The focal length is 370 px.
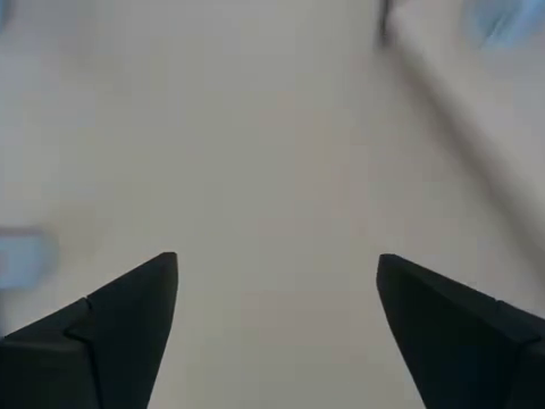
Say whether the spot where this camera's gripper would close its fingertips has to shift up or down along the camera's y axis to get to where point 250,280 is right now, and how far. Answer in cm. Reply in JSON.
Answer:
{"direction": "down", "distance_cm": 5.0}

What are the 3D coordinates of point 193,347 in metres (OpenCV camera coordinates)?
(-0.074, 0.132, 0.336)

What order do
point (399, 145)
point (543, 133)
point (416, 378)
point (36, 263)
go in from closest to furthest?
point (416, 378) < point (543, 133) < point (399, 145) < point (36, 263)

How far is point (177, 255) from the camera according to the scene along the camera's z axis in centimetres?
35.6

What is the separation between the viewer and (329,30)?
0.360 m

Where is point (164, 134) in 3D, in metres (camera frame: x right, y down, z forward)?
(-0.116, -0.074, 0.385)

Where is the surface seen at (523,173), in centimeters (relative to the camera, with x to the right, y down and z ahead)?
(17.4, -2.2, 26.7)

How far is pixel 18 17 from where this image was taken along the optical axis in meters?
0.455

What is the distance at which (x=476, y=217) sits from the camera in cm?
29.9

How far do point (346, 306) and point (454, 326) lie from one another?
243 millimetres

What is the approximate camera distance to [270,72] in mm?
367

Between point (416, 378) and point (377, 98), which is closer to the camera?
point (416, 378)

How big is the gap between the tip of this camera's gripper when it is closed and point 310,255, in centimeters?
21.9

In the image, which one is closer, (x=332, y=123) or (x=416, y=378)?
(x=416, y=378)

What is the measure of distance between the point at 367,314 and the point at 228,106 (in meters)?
0.235

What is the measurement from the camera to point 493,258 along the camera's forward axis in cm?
29.2

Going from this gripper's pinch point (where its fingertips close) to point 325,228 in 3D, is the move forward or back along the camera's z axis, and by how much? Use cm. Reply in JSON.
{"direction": "forward", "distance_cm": 21.6}

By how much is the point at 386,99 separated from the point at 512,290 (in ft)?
0.597

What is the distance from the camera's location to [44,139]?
425 millimetres

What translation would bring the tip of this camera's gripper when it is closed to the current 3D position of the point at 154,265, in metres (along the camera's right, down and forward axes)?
(-0.032, -0.004, -0.018)

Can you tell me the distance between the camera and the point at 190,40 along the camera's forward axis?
15.55 inches

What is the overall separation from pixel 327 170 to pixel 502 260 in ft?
0.497

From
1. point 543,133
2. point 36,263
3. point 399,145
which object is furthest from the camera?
point 36,263

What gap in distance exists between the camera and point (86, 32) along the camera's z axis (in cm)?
42.8

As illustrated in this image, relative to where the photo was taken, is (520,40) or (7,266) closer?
(520,40)

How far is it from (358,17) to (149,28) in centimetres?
22.9

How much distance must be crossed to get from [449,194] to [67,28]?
46.5 cm
